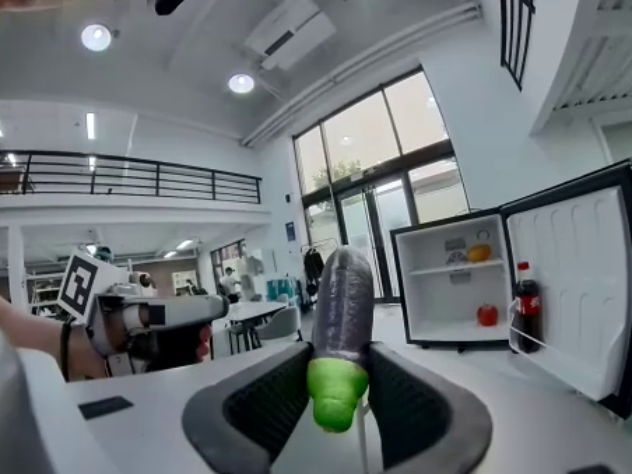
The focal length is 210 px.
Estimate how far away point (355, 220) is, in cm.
429.4
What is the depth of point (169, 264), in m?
5.218
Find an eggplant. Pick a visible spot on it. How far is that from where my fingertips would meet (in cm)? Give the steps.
Where the fingertips would meet: at (327, 336), depth ≈ 10.7 cm
Eggplant: at (344, 295), depth ≈ 10.6 cm
Forward = object depth − fingertip depth = 10.6 − 10.7 = -0.1 cm
Right of the fingertips ≈ 0.9 cm
Down from the fingertips ≈ -2.3 cm
Straight-line distance = √(forward² + right² + down²) = √((-0.1)² + 0.9² + (-2.3)²) = 2.5 cm
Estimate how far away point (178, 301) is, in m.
0.168
